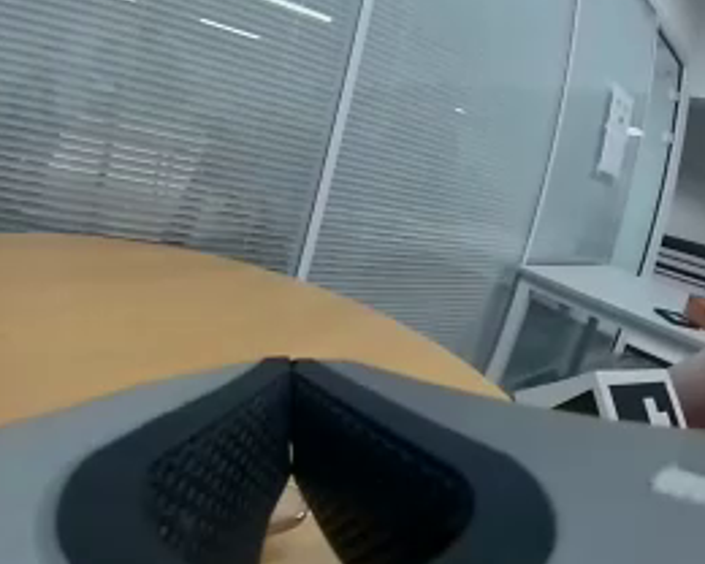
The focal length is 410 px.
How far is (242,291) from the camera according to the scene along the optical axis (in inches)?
30.64

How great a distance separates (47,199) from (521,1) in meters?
1.68

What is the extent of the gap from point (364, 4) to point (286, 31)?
25.0 centimetres

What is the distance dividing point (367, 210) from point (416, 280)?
1.178 ft

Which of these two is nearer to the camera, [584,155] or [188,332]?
[188,332]

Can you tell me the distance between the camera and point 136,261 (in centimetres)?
73.9

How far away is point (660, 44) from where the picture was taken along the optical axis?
2.26 metres

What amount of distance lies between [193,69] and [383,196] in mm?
659

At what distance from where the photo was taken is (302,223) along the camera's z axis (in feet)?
3.60

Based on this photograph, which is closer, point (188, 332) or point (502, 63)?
point (188, 332)

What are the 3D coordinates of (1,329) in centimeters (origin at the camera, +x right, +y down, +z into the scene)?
(-40.9, 8.4, 39.8)

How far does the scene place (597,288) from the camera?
163.3 centimetres

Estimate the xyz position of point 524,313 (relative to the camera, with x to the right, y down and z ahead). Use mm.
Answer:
(733, 152, 1778)

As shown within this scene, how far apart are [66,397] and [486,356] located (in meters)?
1.80

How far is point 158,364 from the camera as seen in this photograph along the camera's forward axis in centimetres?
47.3

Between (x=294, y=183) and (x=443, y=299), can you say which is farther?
(x=443, y=299)

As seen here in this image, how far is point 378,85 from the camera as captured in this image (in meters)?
1.05

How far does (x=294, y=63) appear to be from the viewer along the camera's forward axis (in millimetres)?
900

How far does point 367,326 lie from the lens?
79.2 centimetres

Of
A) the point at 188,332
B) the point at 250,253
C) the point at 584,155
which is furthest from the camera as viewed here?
the point at 584,155

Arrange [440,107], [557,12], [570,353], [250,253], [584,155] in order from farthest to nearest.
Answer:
[570,353]
[584,155]
[557,12]
[440,107]
[250,253]

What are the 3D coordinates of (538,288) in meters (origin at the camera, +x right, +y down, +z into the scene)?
(0.754, 0.050, 1.676)

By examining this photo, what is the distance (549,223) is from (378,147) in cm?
110.4
